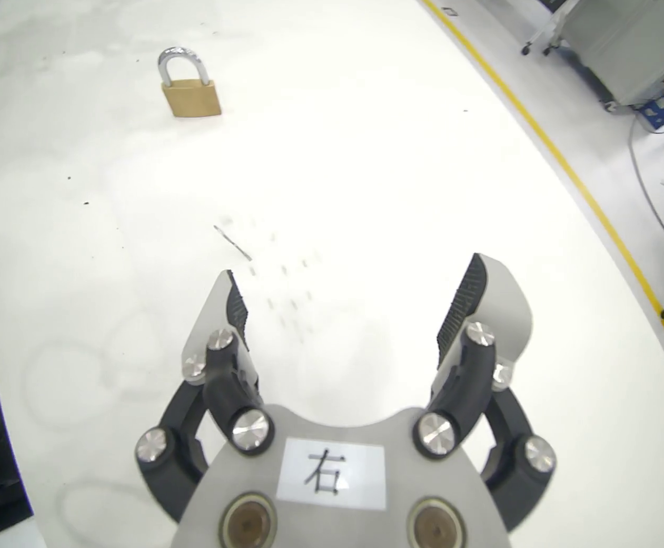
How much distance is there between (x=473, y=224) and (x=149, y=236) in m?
0.303

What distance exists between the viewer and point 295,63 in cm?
27.6

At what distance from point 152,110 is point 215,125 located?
6.7 centimetres

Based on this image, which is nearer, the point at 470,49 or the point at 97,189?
the point at 97,189

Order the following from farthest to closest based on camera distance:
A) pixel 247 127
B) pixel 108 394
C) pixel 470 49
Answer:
pixel 470 49 → pixel 247 127 → pixel 108 394

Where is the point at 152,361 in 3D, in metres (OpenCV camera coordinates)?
(-0.129, 0.063, 0.177)

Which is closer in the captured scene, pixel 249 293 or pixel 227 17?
pixel 249 293

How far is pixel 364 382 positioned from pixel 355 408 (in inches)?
0.77

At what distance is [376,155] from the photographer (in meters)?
0.258

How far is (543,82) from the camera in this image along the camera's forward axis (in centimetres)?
162.0

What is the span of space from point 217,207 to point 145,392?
0.151 meters

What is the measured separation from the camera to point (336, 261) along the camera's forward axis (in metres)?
0.219

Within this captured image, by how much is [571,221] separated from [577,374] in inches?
6.92

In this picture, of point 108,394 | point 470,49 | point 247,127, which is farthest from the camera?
point 470,49

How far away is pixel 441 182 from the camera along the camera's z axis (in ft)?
0.859

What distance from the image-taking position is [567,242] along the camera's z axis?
0.273 meters

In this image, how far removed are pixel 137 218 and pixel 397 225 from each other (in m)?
0.230

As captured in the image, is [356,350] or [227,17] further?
[227,17]

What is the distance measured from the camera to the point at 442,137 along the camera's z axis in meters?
0.281

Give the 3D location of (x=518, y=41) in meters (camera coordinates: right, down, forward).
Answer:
(1.476, -1.821, 1.707)

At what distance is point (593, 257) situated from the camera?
0.901 feet

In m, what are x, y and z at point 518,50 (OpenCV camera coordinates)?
(1.426, -1.692, 1.665)

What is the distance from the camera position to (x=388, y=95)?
28.6 centimetres
